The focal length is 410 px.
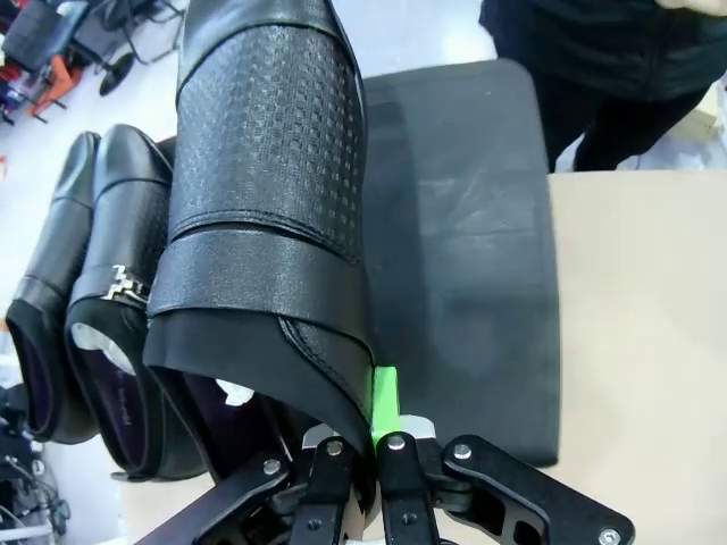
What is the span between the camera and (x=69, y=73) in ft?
7.455

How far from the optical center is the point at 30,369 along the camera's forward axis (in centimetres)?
26.9

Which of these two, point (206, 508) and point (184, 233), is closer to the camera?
point (206, 508)

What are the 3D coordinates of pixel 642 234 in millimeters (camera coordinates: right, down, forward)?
(224, -36, 281)

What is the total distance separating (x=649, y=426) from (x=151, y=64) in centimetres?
275.4

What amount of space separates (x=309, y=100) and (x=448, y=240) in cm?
13.8

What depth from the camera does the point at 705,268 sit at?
0.842 ft

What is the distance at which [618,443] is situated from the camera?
0.839 feet

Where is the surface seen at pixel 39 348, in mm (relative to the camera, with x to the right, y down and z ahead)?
(-244, 52, 236)

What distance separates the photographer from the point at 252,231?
0.338 ft

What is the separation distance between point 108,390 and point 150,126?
2.093 metres

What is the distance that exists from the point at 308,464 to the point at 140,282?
17.6 cm

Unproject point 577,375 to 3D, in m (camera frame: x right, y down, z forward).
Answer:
(0.160, 0.073, 0.279)

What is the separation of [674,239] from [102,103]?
9.653 feet

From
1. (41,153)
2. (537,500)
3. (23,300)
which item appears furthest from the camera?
(41,153)

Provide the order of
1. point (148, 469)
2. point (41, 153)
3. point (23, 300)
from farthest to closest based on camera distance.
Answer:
1. point (41, 153)
2. point (23, 300)
3. point (148, 469)

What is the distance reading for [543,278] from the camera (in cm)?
21.9

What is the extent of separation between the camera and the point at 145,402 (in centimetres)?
20.8

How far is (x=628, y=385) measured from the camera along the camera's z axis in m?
0.263

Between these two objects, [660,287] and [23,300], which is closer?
[23,300]

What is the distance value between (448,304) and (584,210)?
0.161 metres

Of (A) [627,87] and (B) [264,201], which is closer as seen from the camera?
(B) [264,201]

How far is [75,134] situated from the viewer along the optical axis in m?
2.194
